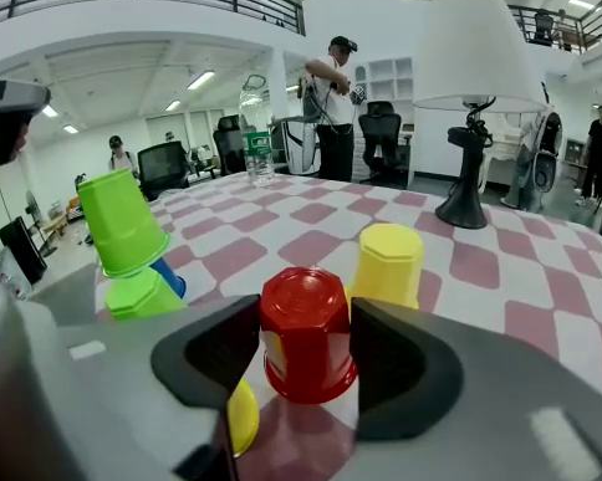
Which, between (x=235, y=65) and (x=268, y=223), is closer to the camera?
(x=268, y=223)

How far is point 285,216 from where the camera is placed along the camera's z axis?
1.144 feet

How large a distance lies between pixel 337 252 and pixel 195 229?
0.898 ft

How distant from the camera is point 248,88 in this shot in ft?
1.34

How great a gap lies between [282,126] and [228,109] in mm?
3805

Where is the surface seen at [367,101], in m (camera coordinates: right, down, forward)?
(1.000, -2.040, 2.217)

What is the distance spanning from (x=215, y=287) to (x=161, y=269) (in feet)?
0.21

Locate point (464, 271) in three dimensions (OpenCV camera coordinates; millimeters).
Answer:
(185, 43, 176)

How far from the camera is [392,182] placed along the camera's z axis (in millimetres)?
2286

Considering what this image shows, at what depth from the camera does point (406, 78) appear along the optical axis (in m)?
1.72

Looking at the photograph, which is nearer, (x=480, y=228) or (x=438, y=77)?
(x=438, y=77)

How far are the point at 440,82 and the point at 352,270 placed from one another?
9.99 inches

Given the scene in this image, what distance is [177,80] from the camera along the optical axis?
8.517ft

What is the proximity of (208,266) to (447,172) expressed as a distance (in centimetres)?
309.5

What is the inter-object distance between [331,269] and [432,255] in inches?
5.09

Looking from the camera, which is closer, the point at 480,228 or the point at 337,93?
the point at 480,228

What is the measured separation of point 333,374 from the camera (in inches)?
3.66

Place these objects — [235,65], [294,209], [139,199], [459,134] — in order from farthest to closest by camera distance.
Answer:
1. [235,65]
2. [294,209]
3. [459,134]
4. [139,199]

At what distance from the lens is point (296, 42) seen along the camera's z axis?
6.871ft

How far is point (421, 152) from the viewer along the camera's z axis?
7.276 feet

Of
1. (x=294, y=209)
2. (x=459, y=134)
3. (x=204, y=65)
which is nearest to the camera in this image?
(x=459, y=134)

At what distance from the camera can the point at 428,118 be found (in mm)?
1896

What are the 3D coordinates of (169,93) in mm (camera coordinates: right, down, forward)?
(-3245, -3377, 3132)
